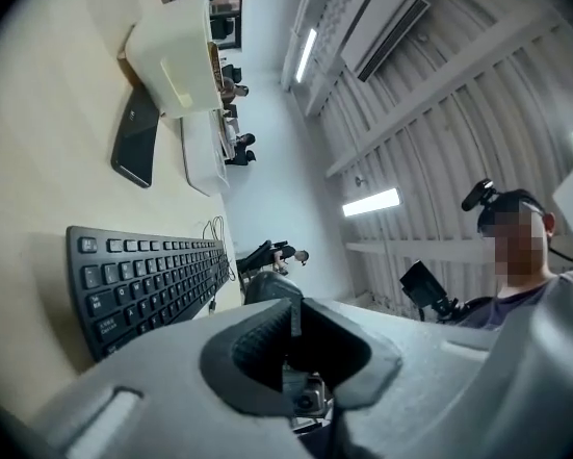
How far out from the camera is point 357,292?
3432 mm

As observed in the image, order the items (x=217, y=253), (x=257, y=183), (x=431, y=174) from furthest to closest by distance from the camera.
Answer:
1. (x=257, y=183)
2. (x=431, y=174)
3. (x=217, y=253)

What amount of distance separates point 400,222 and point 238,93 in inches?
136.62

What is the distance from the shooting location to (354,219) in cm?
338.3

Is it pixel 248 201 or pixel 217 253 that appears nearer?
pixel 217 253

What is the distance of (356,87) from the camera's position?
1990 mm

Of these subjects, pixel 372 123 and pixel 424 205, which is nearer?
pixel 424 205

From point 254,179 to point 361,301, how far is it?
369.5cm

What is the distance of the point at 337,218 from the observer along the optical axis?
3399mm

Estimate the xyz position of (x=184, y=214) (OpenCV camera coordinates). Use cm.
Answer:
(-22.4, -3.0, 31.4)

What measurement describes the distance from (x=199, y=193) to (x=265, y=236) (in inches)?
107.60

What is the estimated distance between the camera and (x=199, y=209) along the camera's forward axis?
1.364 ft

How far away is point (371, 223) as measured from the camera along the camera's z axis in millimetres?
2834

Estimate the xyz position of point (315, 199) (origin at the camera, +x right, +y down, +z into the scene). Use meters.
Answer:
(0.631, -0.659, 3.340)

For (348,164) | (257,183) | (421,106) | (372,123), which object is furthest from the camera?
(257,183)

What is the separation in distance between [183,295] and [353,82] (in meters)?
3.469

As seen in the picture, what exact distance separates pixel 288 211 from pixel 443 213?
8.645 feet

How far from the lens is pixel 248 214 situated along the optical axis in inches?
123.04

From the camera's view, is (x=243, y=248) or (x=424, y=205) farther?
(x=243, y=248)

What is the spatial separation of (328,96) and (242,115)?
2.009 m

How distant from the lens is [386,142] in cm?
192.5

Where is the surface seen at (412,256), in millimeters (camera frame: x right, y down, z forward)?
(1742, 394, 1805)

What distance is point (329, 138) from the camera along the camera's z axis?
335.6cm
